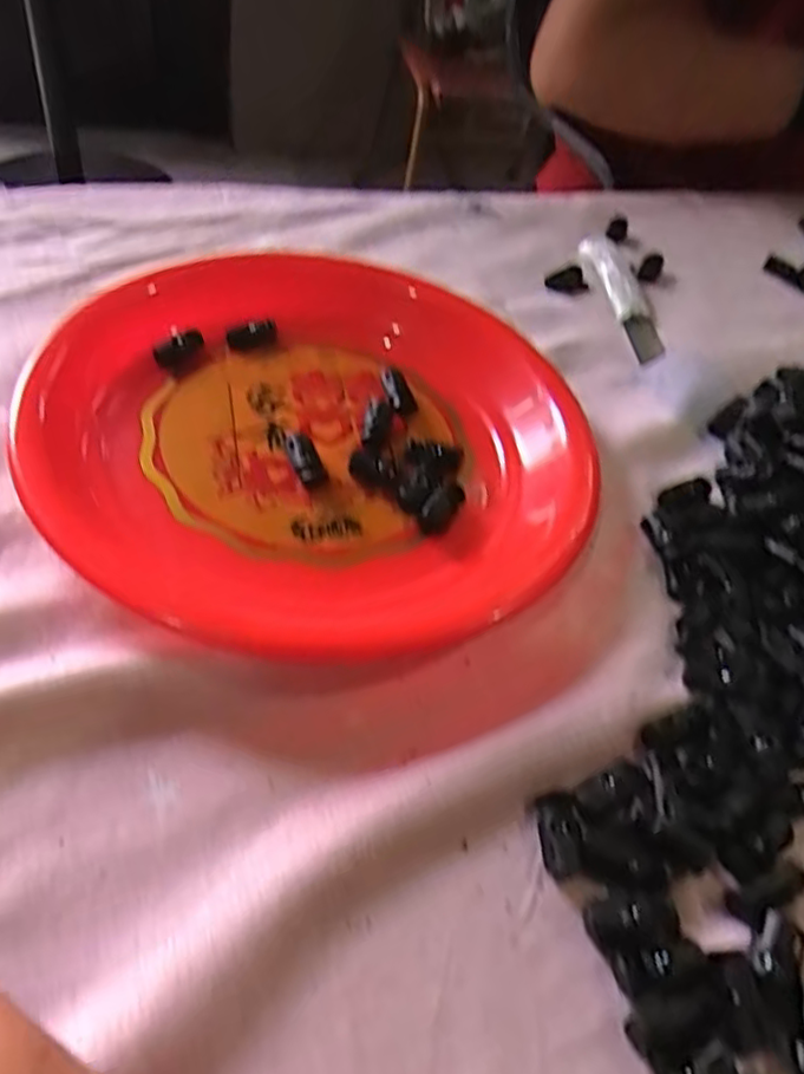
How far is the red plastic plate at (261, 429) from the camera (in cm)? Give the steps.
Edge pixels: (8, 455), (599, 455)
Real size across the view ≈ 28.1 cm
Size in the image = 599 − 8 = 591 px
Focal length ≈ 740 px
Distance = focal length × real size / size in the image = 740 × 28.1 / 591 = 35.2 cm
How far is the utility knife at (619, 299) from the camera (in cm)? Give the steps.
Edge pixels: (589, 237), (660, 356)
Real size across the view ≈ 8.9 cm
Size in the image = √((660 − 589)² + (356 − 237)²) = 139 px
Distance = focal length × real size / size in the image = 740 × 8.9 / 139 = 47.4 cm
